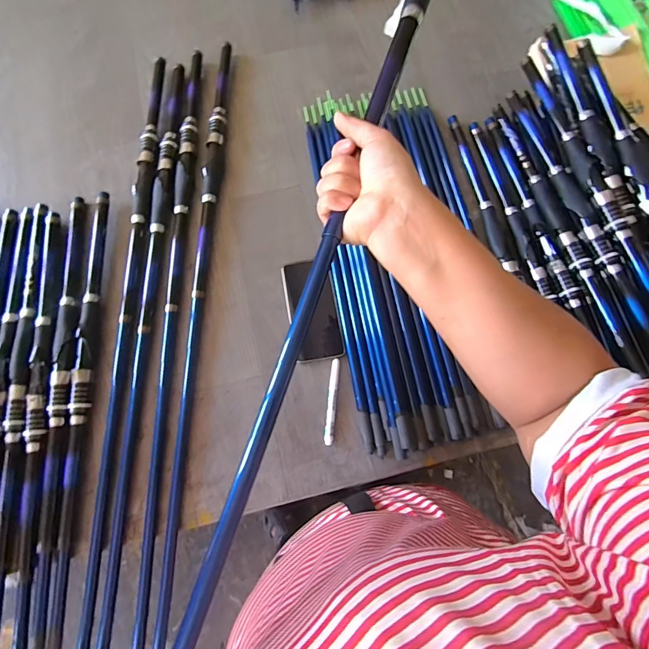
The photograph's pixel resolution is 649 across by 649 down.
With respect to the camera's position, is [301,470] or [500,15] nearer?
[301,470]

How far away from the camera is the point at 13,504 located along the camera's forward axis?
515mm

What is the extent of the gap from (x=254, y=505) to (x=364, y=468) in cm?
15.6

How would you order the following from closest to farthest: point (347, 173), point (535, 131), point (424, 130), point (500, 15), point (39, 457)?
point (347, 173), point (39, 457), point (535, 131), point (424, 130), point (500, 15)

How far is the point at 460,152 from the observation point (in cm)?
69.3

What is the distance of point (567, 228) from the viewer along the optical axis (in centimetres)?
58.3

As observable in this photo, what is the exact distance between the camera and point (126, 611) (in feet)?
1.632

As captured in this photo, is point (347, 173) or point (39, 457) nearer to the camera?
point (347, 173)

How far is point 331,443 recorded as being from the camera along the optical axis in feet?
1.817

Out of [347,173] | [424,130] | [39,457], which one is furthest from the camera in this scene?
[424,130]

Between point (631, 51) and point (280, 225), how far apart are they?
2.363 feet

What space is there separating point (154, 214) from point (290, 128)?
0.283 metres

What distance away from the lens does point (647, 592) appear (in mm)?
187

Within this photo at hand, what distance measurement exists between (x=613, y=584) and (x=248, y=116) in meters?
0.773

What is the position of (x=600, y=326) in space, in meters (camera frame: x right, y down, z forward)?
(0.390, 0.003, 0.561)

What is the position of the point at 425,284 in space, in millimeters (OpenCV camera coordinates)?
(77, -31, 303)

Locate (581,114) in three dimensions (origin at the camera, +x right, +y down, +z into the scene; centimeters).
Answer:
(39.2, -32.0, 60.5)

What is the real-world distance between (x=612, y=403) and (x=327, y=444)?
364 mm

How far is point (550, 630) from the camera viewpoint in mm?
182

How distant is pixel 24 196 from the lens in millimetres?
660

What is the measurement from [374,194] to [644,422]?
235mm

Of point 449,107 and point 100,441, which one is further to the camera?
point 449,107

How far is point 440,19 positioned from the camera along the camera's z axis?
2.527ft
